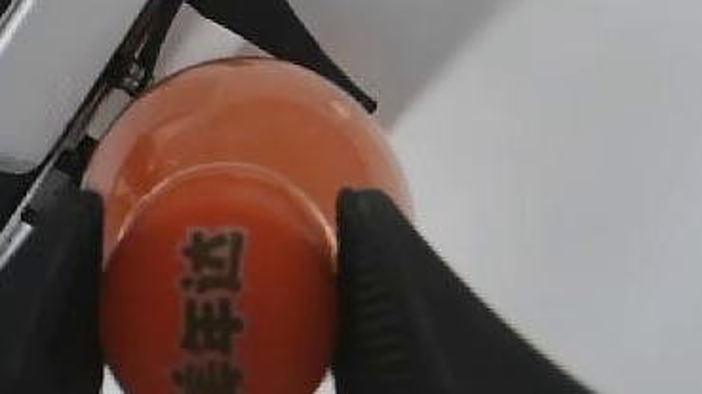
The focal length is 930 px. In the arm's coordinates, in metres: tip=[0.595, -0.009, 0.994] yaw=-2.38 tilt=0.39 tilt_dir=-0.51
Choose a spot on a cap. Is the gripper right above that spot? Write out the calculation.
Cap: pixel (214, 315)
Going straight down, the gripper lands at: (223, 265)
Offset right in the picture: about 0.000 m
Offset up in the picture: about -0.003 m
Picture right, in the arm's axes = (cos(yaw), sin(yaw)) = (cos(-2.38), sin(-2.38)) = (-0.724, -0.690)
Picture up, in the arm's axes = (-sin(yaw), cos(yaw)) = (0.690, -0.724)
Move = offset right * picture right + offset up * picture up = 0.000 * (-0.724, -0.690) + (-0.003) * (0.690, -0.724) = (-0.002, 0.002) m
Goal = tip + move = (0.595, -0.009) + (-0.002, 0.002) = (0.593, -0.007) m
Length of the move = sqrt((-0.002)^2 + 0.002^2) = 0.003 m
Lined up (within 0.02 m)? 0.003 < 0.02, so yes
